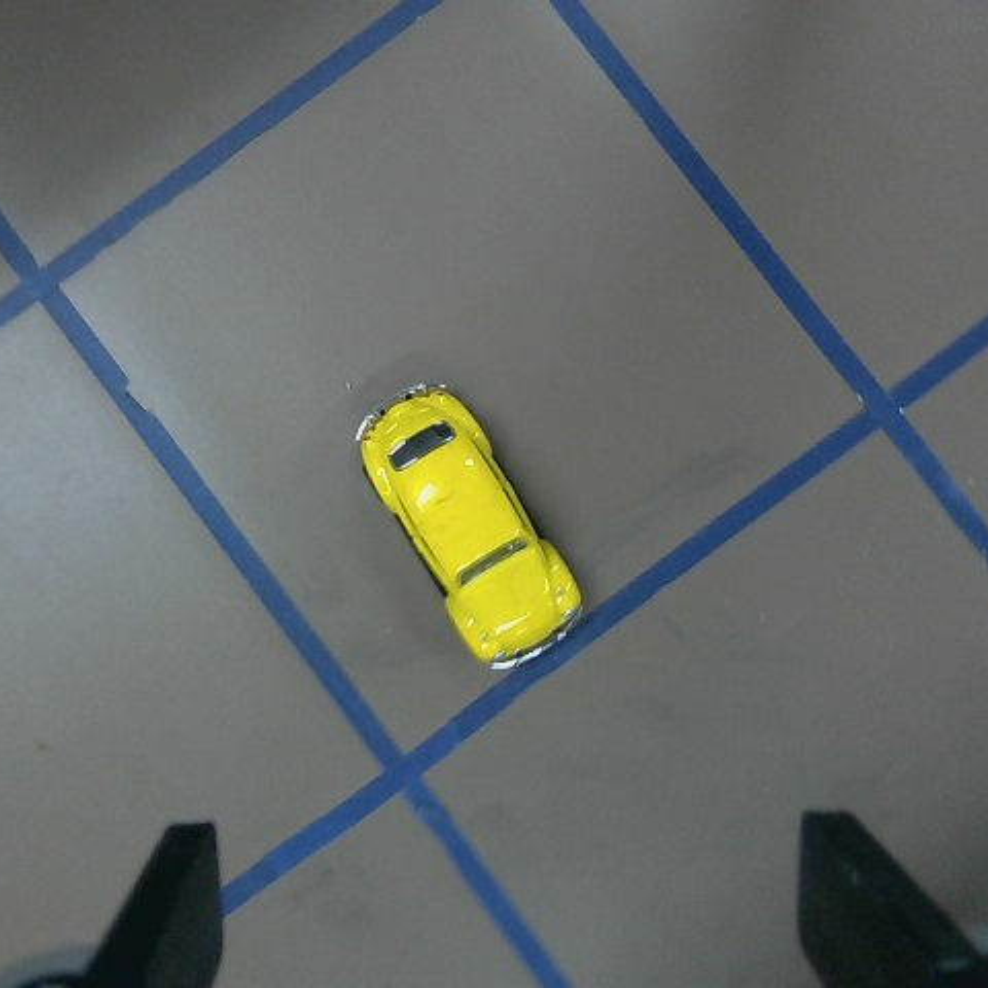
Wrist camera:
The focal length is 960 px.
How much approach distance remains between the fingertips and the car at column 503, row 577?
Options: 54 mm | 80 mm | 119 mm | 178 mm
178 mm

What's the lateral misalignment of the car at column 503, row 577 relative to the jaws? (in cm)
right: 1.2 cm

